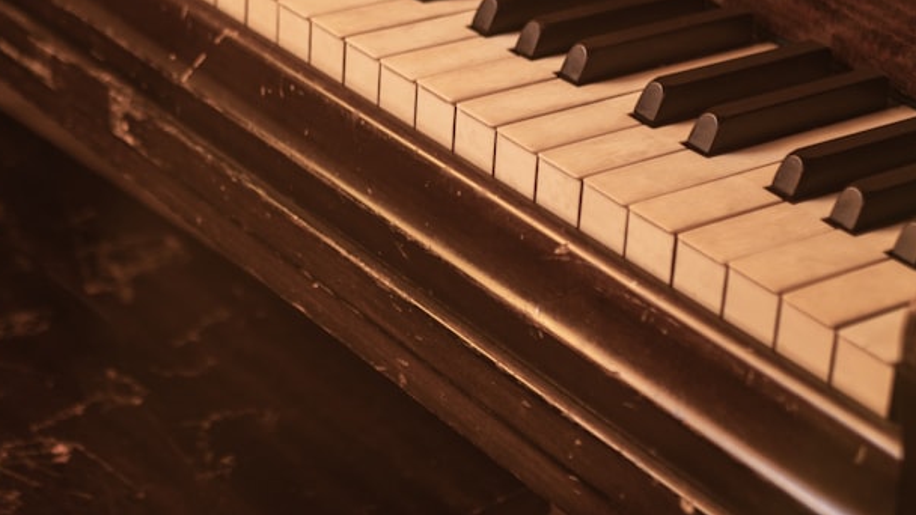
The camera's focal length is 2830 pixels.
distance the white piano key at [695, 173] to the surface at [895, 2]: 0.112 meters
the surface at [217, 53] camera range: 1.085 meters
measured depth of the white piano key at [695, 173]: 0.923 meters
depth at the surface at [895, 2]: 0.979 meters
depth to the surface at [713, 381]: 0.878 meters
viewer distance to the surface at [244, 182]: 1.093 meters
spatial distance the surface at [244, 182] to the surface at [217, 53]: 0.052 meters
